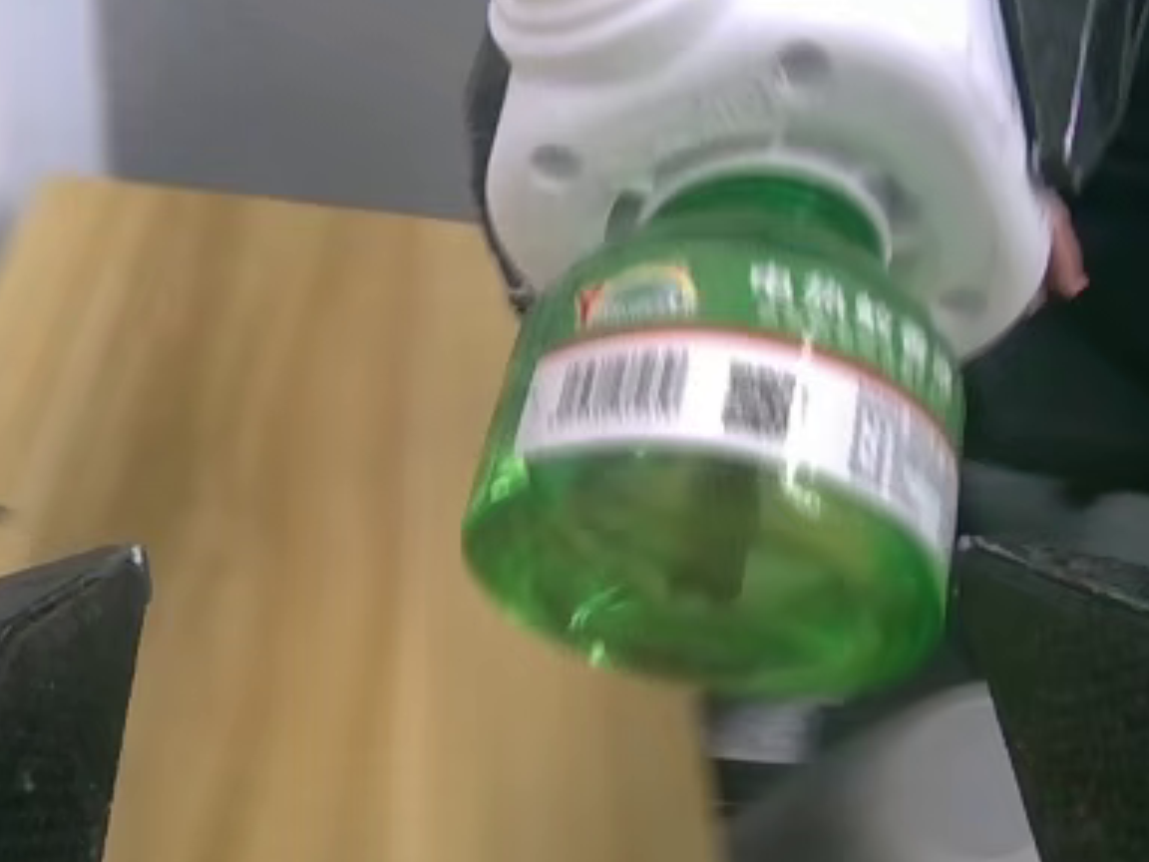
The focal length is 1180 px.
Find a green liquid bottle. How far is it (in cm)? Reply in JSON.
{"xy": [710, 468], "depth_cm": 8.9}
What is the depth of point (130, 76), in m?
0.75
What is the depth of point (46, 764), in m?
0.08
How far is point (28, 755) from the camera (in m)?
0.07
